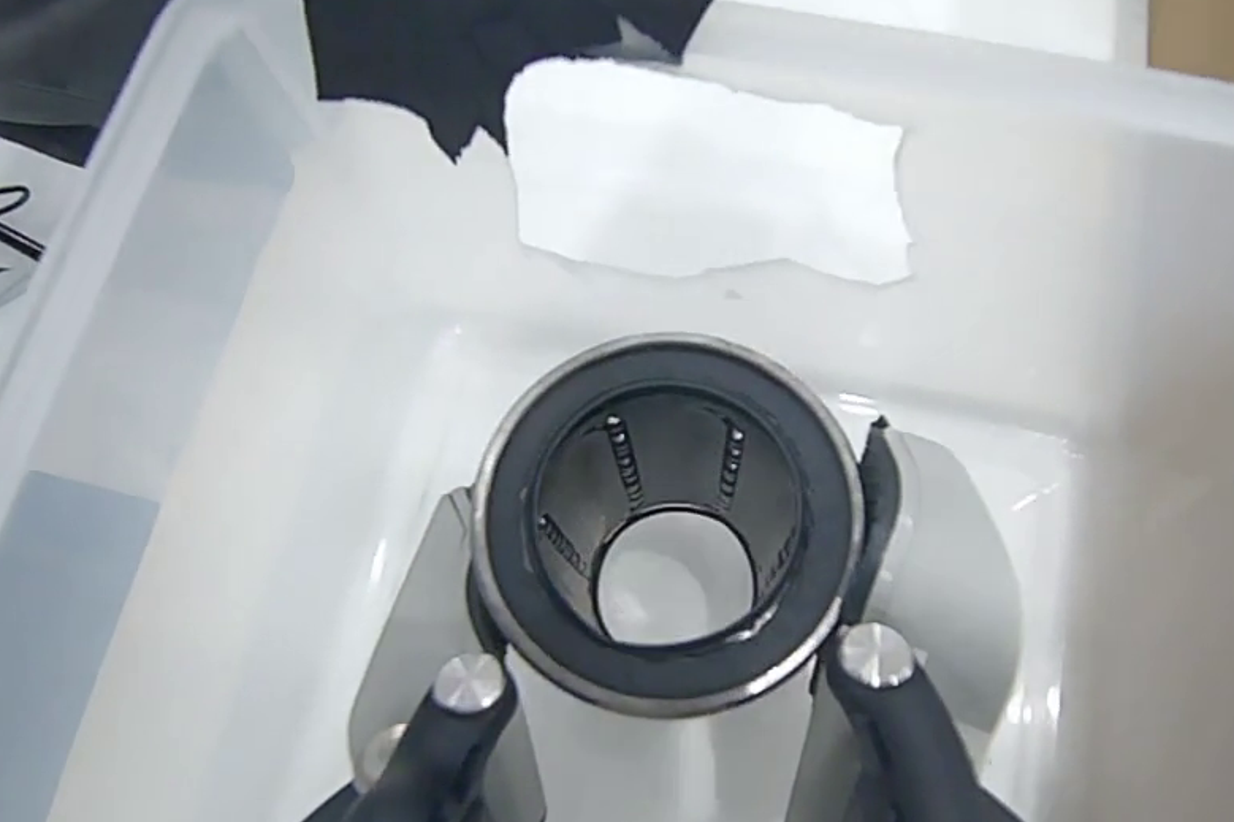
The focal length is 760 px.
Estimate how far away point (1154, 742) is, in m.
0.144
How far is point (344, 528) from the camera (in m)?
0.187
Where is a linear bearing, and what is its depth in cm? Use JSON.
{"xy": [666, 669], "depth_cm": 9.9}
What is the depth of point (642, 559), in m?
0.186
